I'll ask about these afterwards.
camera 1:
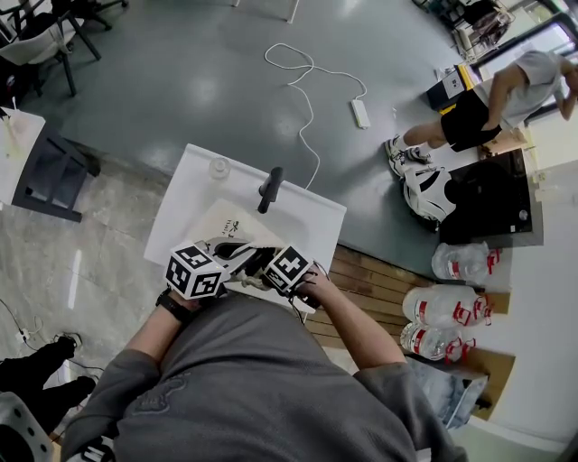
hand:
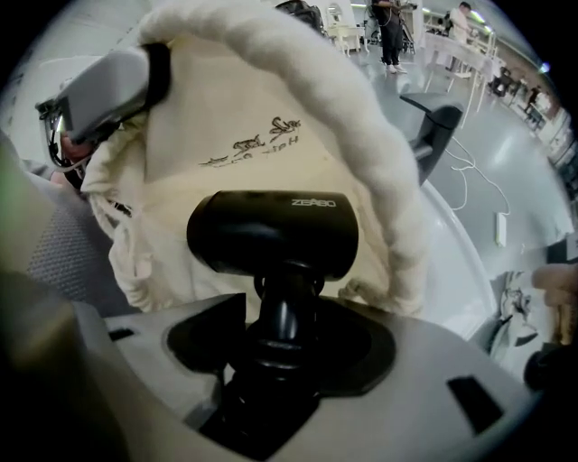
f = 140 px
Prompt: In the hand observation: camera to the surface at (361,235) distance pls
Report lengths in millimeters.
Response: 302mm

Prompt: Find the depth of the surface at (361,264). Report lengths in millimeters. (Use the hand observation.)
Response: 293mm

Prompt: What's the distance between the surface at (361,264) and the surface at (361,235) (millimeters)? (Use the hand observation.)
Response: 70mm

